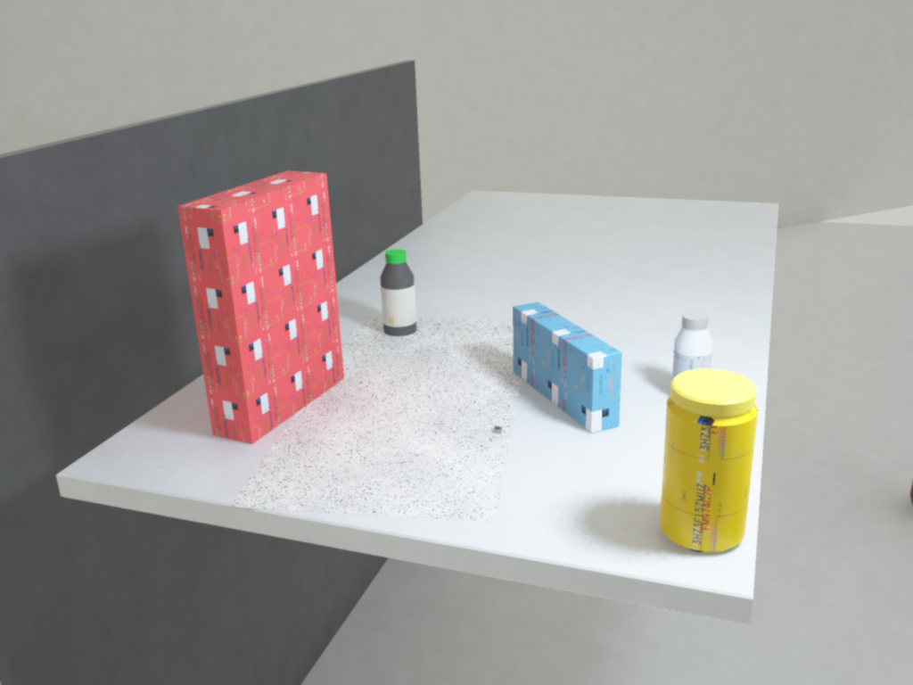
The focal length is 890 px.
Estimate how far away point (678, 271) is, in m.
1.535
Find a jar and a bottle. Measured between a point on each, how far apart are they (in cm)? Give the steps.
Jar: pixel (708, 459), depth ≈ 74.6 cm
Bottle: pixel (398, 295), depth ≈ 127.1 cm
Difference in the image plane ≈ 33.8 cm
Depth difference = 127.1 - 74.6 = 52.5 cm
Distance = √(difference in the image plane² + depth difference²) = √(33.8² + 52.5²) = 62.4 cm
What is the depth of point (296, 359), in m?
1.057
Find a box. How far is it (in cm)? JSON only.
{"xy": [568, 366], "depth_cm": 101.9}
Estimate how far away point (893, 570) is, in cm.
215.9
